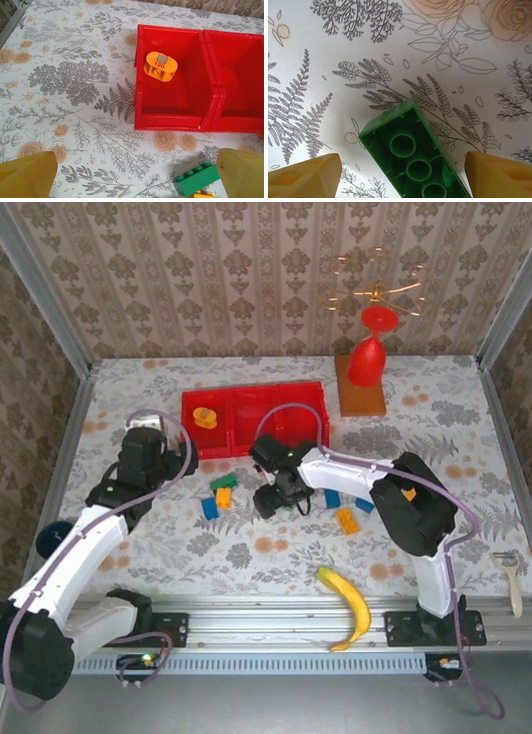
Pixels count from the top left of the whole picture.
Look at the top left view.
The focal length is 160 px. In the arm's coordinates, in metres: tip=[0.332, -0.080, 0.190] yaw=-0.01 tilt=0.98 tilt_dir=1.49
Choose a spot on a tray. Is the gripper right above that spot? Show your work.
Tray: pixel (173, 123)
Spot straight below the gripper: (124, 178)
Offset right in the image ≈ 0.073 m
Offset up in the image ≈ 0.076 m
Image right, in the arm's axes = (cos(yaw), sin(yaw)) = (cos(-0.01), sin(-0.01)) = (1.000, -0.010)
Image up, in the arm's axes = (-sin(yaw), cos(yaw)) = (0.010, 1.000)
Move = offset right × image right + offset up × image up = 0.073 × (1.000, -0.010) + 0.076 × (0.010, 1.000) = (0.074, 0.075) m
Goal = tip + move = (0.332, -0.080) + (0.074, 0.075) = (0.406, -0.005) m
Distance to move = √(0.074² + 0.075²) = 0.105 m
Lined up (within 0.02 m)? 0.105 ≥ 0.02, so no
